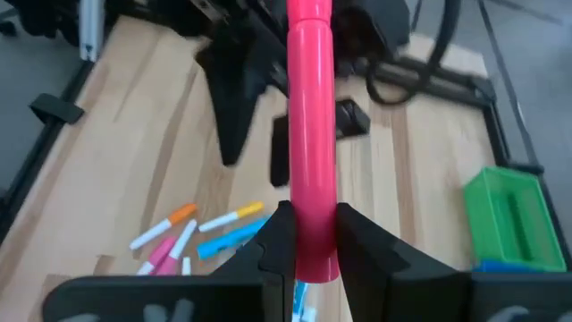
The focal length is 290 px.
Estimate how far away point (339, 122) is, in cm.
23.2
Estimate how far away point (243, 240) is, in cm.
36.9
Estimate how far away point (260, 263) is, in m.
0.063
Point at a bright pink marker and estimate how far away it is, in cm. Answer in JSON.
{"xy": [310, 45], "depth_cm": 10.3}
